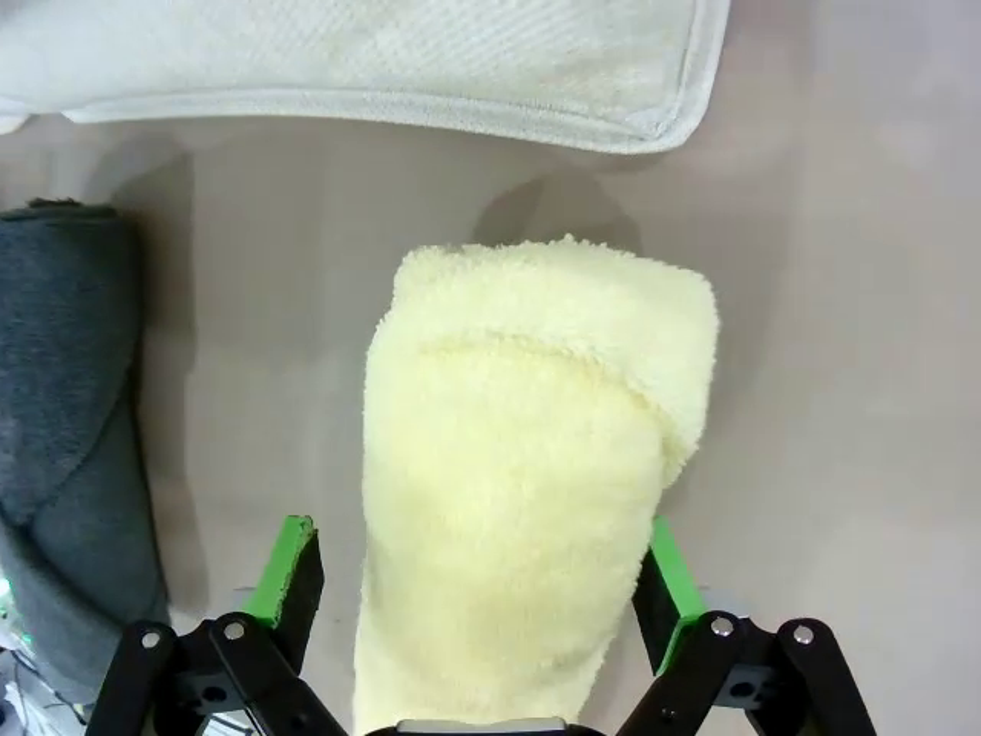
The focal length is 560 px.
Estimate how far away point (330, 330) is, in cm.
18.1
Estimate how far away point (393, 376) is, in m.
0.104
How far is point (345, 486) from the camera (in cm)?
19.7
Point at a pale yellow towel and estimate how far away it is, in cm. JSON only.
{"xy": [529, 462], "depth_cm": 10.2}
